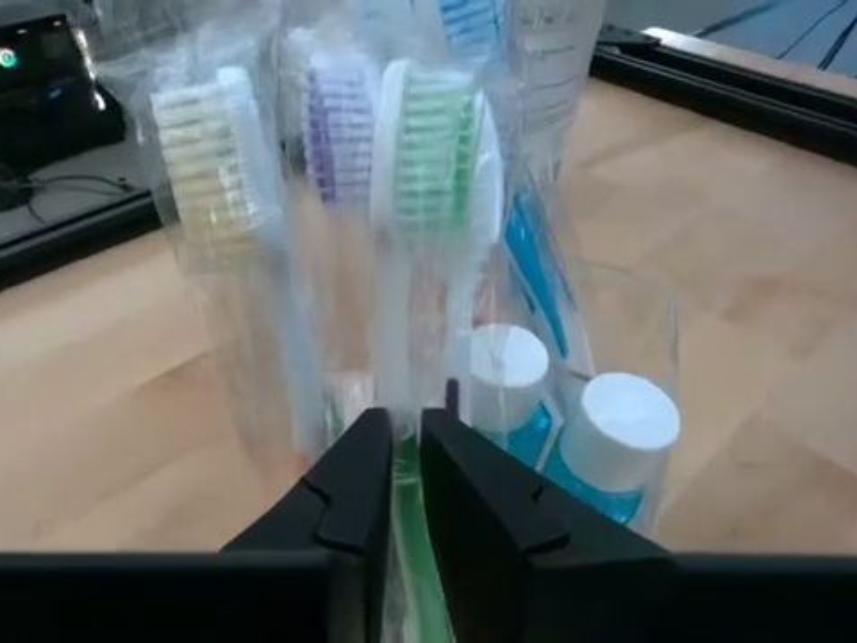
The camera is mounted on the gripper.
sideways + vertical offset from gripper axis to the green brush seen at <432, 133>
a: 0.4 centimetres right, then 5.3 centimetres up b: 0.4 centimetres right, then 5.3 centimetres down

a: 0.4 centimetres right, then 5.3 centimetres up

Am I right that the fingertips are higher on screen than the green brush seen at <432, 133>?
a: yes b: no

b: no

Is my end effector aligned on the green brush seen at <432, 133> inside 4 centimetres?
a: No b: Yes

a: No

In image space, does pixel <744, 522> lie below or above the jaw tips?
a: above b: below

b: below

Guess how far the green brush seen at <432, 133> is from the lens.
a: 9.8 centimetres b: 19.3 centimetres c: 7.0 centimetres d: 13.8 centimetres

a: 9.8 centimetres

